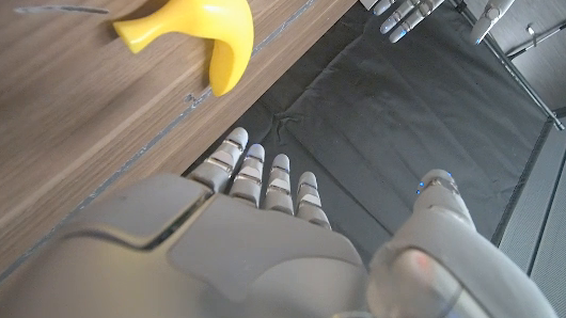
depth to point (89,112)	18.1 centimetres
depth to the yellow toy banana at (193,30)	16.3 centimetres
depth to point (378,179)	65.3 centimetres
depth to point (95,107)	18.1 centimetres
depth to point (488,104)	76.4 centimetres
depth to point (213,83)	27.9 centimetres
